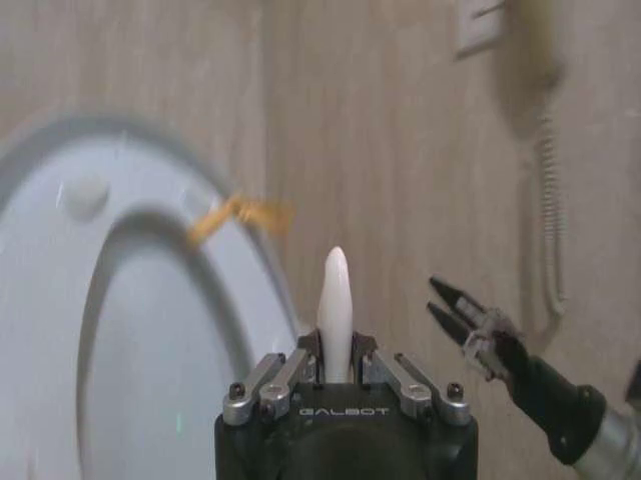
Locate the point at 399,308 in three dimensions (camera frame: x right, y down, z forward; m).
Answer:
(0.167, 0.107, 0.733)

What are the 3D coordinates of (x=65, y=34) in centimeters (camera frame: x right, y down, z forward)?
(-48.1, -29.4, 60.4)

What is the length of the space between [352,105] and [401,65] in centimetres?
13.5

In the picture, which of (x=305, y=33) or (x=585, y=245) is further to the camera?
(x=305, y=33)

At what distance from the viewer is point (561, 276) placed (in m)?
0.548

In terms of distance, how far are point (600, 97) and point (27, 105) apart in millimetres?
947

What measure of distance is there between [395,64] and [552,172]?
36.0 cm

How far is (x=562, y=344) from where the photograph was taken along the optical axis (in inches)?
21.59

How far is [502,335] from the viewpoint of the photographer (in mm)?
376

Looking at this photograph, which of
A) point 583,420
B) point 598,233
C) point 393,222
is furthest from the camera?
point 393,222

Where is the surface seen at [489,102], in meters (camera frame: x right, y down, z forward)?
(0.311, -0.202, 0.613)

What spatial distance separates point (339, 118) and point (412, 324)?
415 millimetres

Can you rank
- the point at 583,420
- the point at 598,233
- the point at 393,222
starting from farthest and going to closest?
the point at 393,222, the point at 598,233, the point at 583,420

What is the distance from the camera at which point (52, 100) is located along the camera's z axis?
584 millimetres

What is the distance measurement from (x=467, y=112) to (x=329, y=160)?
1.113 ft

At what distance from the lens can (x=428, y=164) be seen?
686 millimetres

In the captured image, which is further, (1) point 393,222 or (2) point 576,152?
(1) point 393,222

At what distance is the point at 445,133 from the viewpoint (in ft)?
2.181

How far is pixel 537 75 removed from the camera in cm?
56.7

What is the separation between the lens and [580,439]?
34.2 centimetres

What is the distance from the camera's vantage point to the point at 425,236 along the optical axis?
0.692 m

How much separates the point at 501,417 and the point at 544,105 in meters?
0.429
